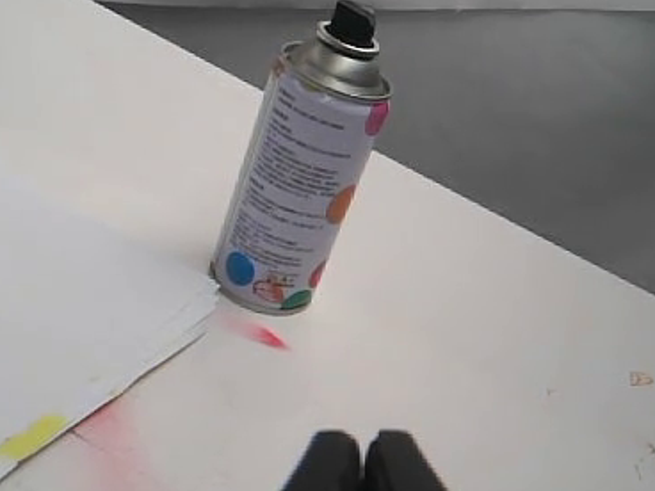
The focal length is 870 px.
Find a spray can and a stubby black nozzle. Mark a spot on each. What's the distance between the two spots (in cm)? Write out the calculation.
Spray can: at (324, 109), depth ≈ 33.5 cm
Stubby black nozzle: at (353, 20), depth ≈ 33.0 cm
Gap in the image plane ≈ 3.4 cm
Depth gap = 33.5 - 33.0 = 0.5 cm
Distance = √(gap in the image plane² + depth gap²) = √(3.4² + 0.5²) = 3.4 cm
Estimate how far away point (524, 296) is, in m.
0.597
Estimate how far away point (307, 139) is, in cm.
34.5
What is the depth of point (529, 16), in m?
0.914
